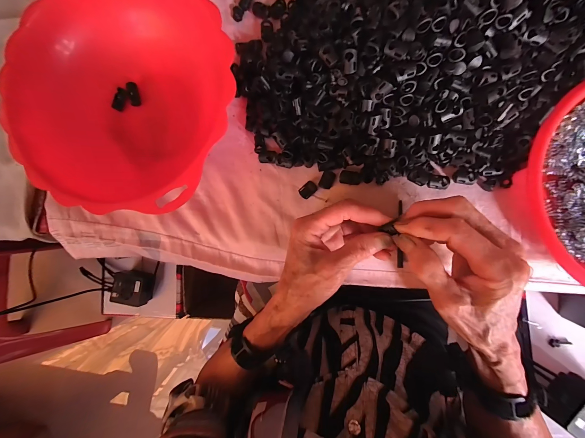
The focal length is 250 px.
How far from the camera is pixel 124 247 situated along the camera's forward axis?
32.6cm

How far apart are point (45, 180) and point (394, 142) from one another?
1.161 ft

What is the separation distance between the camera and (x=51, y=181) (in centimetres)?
26.4

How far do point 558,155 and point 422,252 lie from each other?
18.4cm

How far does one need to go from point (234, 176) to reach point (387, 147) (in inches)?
6.87

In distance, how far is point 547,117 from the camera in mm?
237

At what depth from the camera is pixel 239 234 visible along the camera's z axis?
0.977 ft

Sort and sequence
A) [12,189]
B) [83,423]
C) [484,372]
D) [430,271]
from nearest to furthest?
[430,271] → [484,372] → [12,189] → [83,423]

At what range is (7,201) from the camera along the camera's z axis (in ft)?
1.107

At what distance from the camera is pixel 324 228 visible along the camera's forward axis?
22.9 centimetres

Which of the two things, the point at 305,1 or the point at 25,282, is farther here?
the point at 25,282

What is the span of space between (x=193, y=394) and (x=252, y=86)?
0.359 metres

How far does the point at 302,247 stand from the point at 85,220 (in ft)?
0.956

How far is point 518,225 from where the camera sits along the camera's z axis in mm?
258

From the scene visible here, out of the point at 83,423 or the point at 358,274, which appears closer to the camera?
the point at 358,274

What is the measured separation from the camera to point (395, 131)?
256 millimetres

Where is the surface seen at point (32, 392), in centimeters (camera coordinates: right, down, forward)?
(-83.8, 56.2, 82.2)

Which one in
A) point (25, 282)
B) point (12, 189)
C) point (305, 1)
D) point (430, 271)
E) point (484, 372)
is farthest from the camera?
point (25, 282)

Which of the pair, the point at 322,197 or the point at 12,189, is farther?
the point at 12,189

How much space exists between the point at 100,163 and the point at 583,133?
1.684ft

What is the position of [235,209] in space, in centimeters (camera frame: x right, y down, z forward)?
(-6.7, -1.2, 30.0)

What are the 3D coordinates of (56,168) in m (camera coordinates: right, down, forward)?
(-0.255, -0.055, 0.276)

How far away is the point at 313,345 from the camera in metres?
0.355
